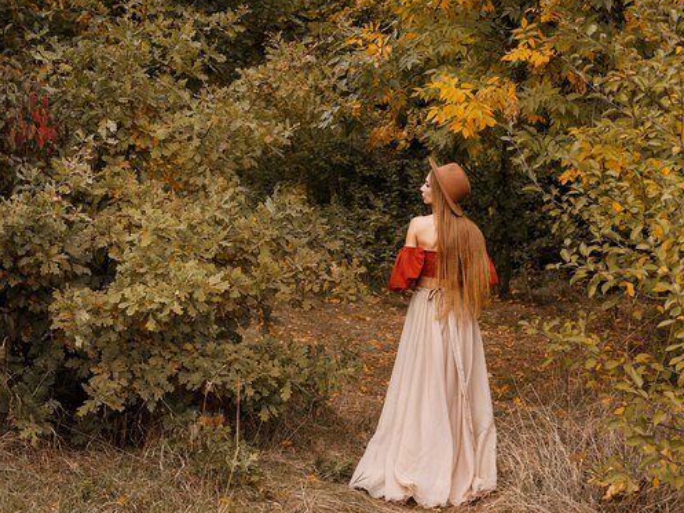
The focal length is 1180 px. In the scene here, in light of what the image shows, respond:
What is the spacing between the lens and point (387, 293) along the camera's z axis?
14720 millimetres

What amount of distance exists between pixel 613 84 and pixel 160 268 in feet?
8.21

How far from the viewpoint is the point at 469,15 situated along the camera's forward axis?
860 cm

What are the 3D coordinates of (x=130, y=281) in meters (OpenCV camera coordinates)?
(-1.13, 0.13, 6.26)

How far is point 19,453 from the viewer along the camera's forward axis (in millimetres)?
6334

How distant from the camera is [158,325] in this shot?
6.39 m

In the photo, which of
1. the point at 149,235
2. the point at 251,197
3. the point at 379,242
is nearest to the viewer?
the point at 149,235

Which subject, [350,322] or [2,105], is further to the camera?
[350,322]

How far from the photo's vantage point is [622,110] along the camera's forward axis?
5.25 m

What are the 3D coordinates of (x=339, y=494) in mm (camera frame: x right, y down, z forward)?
(-15, 1269, 6299)

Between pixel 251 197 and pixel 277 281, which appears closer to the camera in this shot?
pixel 277 281

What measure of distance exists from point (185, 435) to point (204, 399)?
38 cm

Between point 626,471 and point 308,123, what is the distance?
29.5 ft

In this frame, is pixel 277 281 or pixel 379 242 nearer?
pixel 277 281

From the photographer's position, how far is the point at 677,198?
468 centimetres

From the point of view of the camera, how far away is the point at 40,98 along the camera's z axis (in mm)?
6807

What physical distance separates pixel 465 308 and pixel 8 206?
2.50 m

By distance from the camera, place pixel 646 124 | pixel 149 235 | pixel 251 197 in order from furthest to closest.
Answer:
pixel 251 197
pixel 149 235
pixel 646 124

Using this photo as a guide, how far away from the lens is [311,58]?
26.8 ft

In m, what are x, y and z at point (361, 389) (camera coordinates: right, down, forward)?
(0.15, 1.05, 9.25)

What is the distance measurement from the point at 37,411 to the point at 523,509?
2.65 meters

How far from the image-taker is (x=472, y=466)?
21.0 feet

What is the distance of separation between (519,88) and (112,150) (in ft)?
10.5
